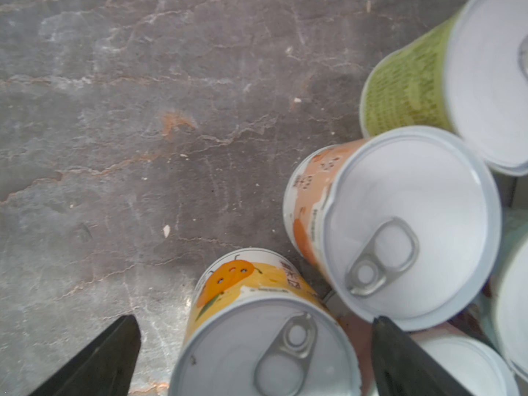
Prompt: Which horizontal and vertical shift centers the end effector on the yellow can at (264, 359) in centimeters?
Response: Right: 0.6 cm, down: 0.6 cm

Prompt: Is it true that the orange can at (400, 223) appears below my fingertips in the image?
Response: Nope

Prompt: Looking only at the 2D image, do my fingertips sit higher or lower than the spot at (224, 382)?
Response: Higher

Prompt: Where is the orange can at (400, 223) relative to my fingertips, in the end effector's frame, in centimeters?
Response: Right: 6.0 cm, up: 3.4 cm, forward: 1.9 cm

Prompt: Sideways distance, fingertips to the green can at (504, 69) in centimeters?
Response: Right: 10.3 cm

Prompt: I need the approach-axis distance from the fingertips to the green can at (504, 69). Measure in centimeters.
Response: 4.6 cm

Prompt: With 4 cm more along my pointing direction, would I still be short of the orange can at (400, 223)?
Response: Nope

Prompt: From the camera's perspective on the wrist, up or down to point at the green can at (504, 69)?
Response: Up

